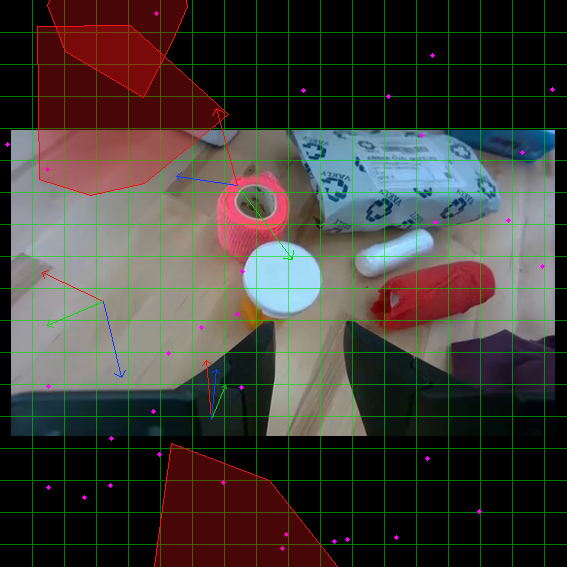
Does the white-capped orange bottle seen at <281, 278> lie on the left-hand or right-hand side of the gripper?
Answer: left
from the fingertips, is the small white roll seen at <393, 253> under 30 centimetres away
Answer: yep
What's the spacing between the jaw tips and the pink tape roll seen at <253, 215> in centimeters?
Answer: 12.3
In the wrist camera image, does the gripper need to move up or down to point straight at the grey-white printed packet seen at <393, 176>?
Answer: up
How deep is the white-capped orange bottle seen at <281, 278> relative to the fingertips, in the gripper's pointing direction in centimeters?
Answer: 5.2
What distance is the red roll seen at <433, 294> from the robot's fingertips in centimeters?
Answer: 16.4
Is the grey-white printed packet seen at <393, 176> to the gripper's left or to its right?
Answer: right
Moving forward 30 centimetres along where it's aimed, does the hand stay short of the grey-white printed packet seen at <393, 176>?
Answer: nope
